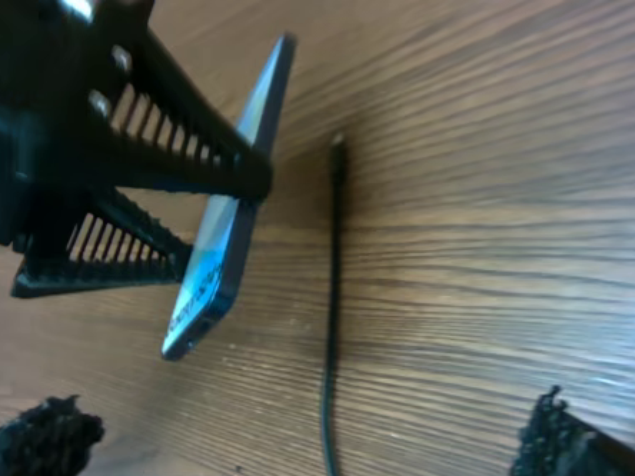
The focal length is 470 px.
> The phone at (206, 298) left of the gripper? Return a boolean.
true
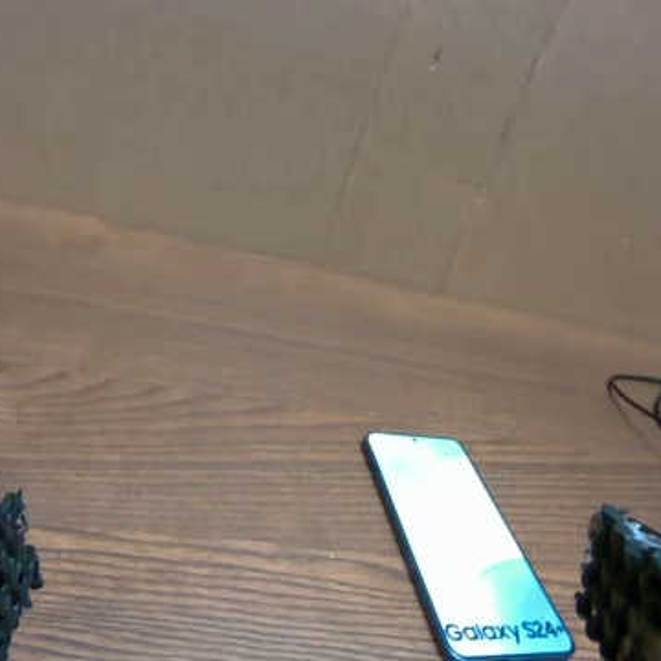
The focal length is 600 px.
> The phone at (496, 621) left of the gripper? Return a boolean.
false
